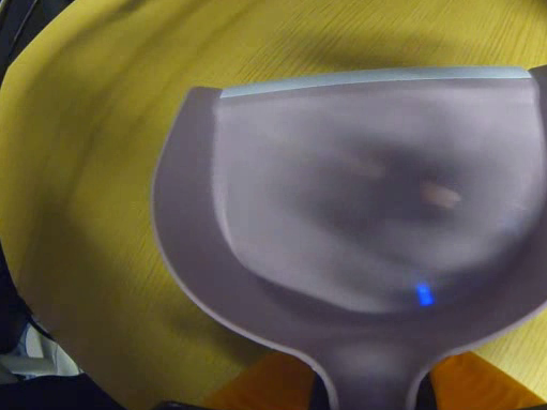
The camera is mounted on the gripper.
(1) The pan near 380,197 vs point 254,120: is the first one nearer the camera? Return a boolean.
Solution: True
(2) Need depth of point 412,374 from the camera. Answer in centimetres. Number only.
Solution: 9.4
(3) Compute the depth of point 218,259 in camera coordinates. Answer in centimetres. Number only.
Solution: 15.6
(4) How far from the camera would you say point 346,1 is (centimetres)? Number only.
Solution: 22.1
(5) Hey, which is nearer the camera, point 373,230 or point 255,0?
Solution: point 373,230
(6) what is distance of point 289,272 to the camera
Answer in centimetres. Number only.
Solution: 15.5
